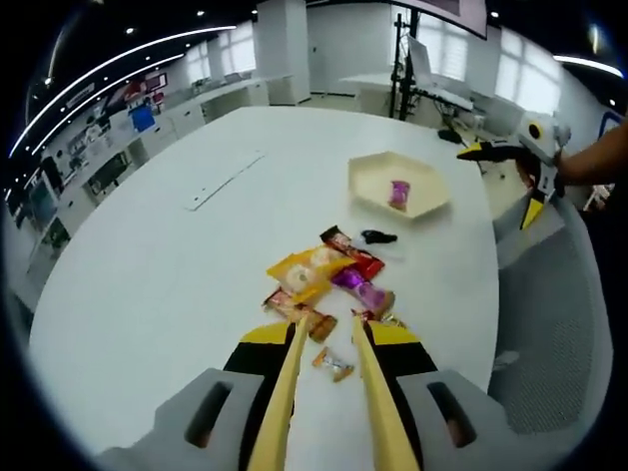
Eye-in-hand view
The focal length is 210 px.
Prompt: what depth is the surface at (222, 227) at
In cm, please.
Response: 35.7 centimeters

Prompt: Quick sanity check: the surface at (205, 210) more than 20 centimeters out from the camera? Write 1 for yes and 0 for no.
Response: 1

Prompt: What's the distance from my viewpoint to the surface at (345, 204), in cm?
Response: 37.3 centimeters

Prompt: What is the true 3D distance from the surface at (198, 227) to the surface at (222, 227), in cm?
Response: 5.7 centimeters

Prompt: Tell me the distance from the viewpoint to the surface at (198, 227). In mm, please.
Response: 362 millimeters

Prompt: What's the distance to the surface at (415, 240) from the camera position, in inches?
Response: 12.0 inches

